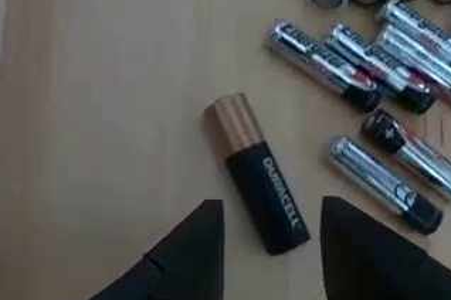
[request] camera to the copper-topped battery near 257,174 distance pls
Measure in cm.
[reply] Approximately 13.6 cm.
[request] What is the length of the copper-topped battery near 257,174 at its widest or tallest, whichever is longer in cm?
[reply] Approximately 5.0 cm.
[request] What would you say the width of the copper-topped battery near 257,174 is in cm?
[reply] Approximately 1.4 cm.
